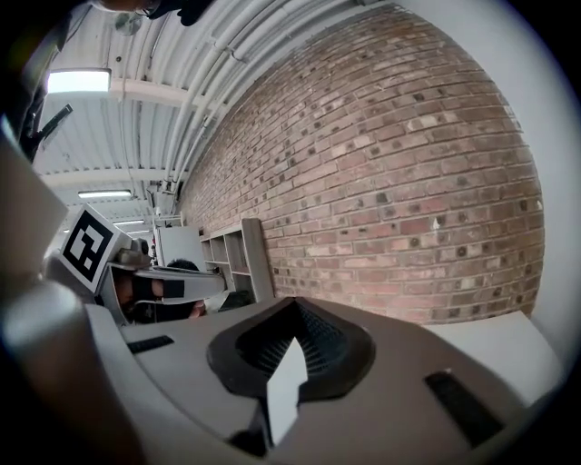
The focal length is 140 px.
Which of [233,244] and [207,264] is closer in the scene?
[233,244]

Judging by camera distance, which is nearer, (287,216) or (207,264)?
(287,216)

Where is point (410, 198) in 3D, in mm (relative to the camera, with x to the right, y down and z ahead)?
(400, -114, 375)

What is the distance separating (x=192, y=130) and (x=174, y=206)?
9.838 ft

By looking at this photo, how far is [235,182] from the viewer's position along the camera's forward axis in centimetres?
101.3

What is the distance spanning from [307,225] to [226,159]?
3.348 ft

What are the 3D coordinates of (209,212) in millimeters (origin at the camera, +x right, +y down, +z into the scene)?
(-964, -231, 1445)

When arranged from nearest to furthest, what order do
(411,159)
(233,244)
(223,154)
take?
(411,159) < (233,244) < (223,154)

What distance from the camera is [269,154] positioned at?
757mm

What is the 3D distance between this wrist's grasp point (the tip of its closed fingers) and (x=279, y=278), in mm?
749

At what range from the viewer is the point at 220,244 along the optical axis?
1122 mm

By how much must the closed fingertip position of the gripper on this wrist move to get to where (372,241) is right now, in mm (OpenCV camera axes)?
(308, -19, 368)

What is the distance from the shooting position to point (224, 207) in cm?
117.4

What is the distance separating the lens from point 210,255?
127.6 cm

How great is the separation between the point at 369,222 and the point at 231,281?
1.161m

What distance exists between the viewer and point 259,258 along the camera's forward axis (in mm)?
810

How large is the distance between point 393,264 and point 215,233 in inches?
44.70

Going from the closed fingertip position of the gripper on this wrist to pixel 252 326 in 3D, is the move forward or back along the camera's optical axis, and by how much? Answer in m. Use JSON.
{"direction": "back", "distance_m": 0.044}

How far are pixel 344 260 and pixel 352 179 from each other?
0.330m

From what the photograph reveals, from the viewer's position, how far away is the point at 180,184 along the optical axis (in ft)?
8.520

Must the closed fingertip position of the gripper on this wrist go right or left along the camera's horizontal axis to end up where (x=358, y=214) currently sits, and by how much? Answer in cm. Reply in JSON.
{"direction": "right", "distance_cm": 25.9}

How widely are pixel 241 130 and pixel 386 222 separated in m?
1.182

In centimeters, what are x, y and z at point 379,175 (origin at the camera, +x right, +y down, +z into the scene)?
(31.3, -20.4, 43.2)

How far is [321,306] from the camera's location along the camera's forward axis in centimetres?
9.1

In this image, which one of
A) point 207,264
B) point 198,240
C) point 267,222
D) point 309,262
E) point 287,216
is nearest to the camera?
point 309,262

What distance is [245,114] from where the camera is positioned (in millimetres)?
887

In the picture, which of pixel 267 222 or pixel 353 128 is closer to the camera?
pixel 353 128
